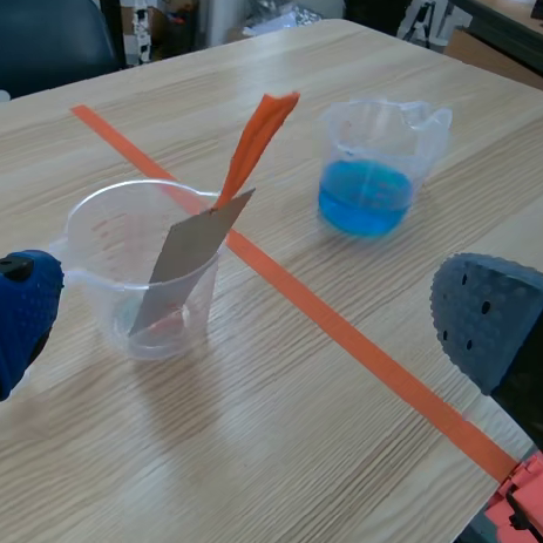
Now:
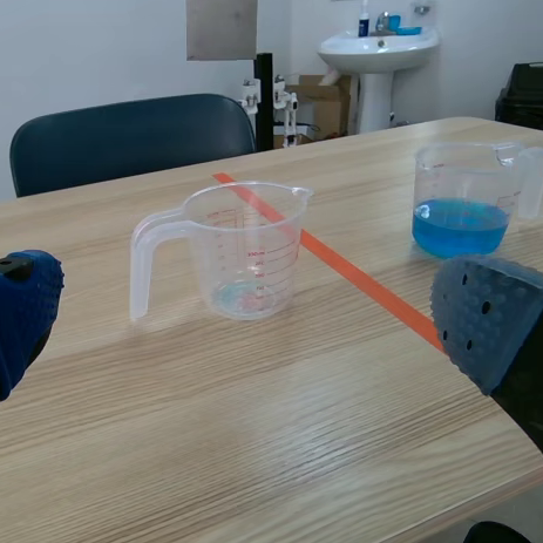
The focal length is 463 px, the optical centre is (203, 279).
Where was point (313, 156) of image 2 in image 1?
[188, 77]
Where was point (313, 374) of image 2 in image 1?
[248, 428]
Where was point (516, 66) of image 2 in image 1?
out of view
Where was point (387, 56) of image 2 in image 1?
out of view
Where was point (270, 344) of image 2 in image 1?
[192, 389]
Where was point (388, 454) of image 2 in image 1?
[344, 530]
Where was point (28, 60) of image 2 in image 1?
out of view
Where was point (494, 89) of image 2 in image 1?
out of view
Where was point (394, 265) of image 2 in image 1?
[304, 248]
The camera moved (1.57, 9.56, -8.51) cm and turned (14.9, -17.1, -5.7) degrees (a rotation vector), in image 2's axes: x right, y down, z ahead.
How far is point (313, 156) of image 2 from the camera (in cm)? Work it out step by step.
Same point in image 1: (188, 77)
Lens distortion: small
Without the rotation = (188, 77) rotated by (-14.9, 17.1, 5.7) degrees = (339, 210)
Parallax in y = 210 − 156 = 54 px
Pixels from centre = 210 − 279 = -69 px
Depth = (focal length × move down − pixels from centre × move ahead) ÷ parallax = (463 × 9.56 − (-69) × (-8.51)) ÷ 54 = (4426.28 − 587.19) ÷ 54 = 3839.09 ÷ 54 = 71.1 cm
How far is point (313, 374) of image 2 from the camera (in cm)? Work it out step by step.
Same point in image 1: (248, 428)
Lens distortion: small
Without the rotation = (248, 428) rotated by (-14.9, 17.1, 5.7) degrees = (388, 609)
Parallax in y = 609 − 374 = 235 px
Pixels from centre = 609 − 279 = 330 px
Depth = (focal length × move down − pixels from centre × move ahead) ÷ parallax = (463 × 9.56 − 330 × (-8.51)) ÷ 235 = (4426.28 − (-2808.3)) ÷ 235 = 7234.58 ÷ 235 = 30.8 cm
